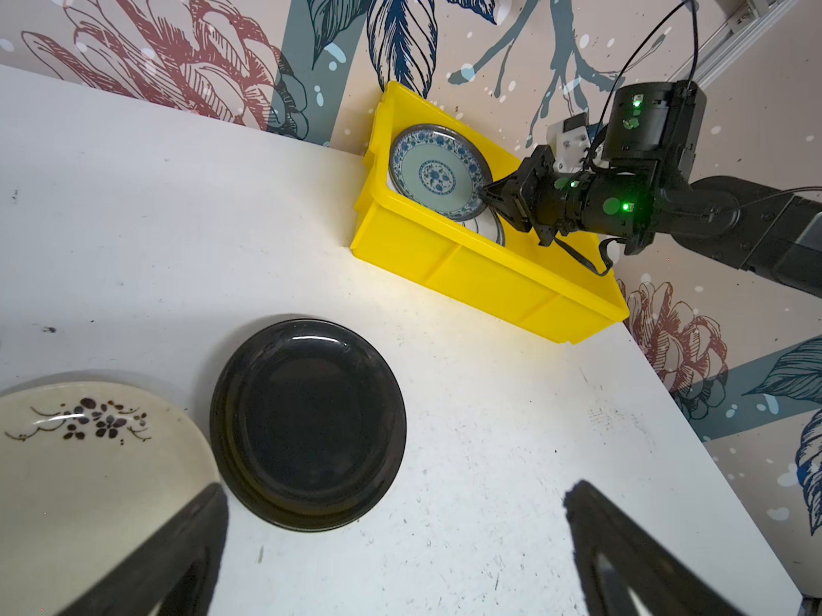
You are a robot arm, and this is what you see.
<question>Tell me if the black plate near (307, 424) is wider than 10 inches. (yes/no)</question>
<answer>no</answer>
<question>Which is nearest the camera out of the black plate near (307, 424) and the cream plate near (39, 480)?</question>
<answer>the cream plate</answer>
